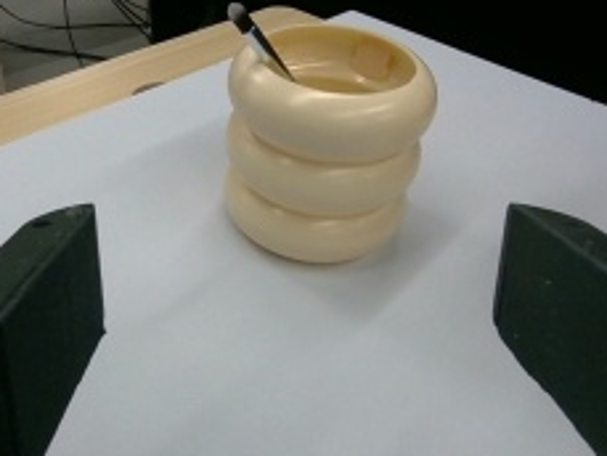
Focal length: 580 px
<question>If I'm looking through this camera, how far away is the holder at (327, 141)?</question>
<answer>10.0 inches.</answer>
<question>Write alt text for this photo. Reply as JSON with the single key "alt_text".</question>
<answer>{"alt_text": "A cream-coloured ringed container with a brush in it on a pale tabletop, seen between two dark gripper fingers."}</answer>
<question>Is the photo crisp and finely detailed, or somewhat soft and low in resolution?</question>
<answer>It is somewhat soft and low in resolution.</answer>
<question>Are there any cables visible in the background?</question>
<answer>Yes, some dark cables are visible at the top left.</answer>
